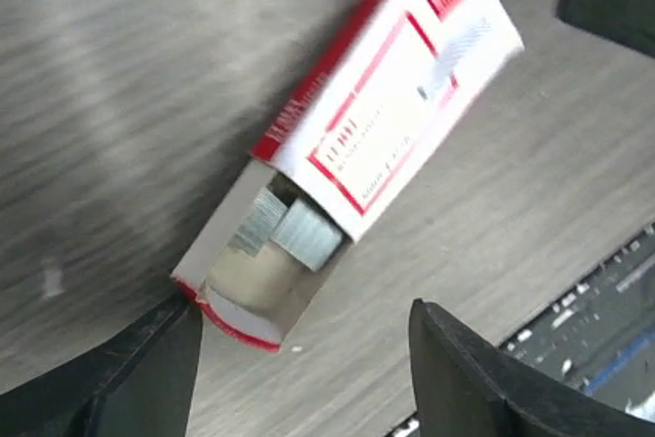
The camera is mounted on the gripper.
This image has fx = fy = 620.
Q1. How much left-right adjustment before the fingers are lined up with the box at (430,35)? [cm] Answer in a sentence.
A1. The left/right displacement of the box at (430,35) relative to the tool tip is 3.0 cm right.

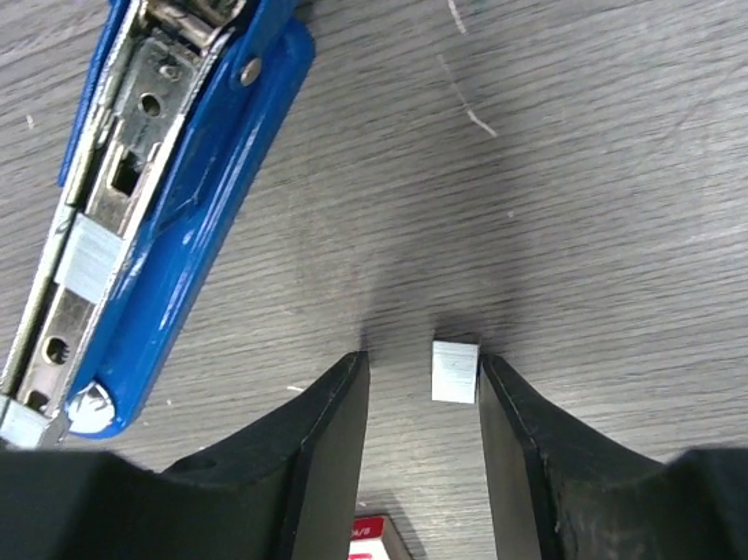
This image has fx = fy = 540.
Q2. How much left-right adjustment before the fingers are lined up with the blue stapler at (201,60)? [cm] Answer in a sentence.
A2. The left/right displacement of the blue stapler at (201,60) relative to the tool tip is 3.7 cm left.

